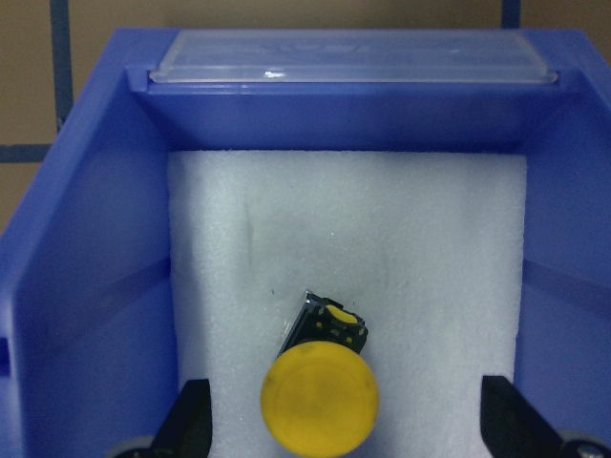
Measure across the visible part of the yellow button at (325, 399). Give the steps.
True size: about 3.8 cm
Opposite edges: (261, 399), (378, 399)
Size in pixels = 378 - 261 = 117 px
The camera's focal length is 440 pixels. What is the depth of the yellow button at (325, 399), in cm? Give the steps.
Depth = focal length * true size / size in pixels = 440 * 3.8 / 117 = 14.3 cm
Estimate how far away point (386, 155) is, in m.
0.214
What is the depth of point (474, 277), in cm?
21.8
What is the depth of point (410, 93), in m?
0.175
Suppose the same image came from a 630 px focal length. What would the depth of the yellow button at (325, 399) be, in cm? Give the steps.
Depth = focal length * true size / size in pixels = 630 * 3.8 / 117 = 20.5 cm
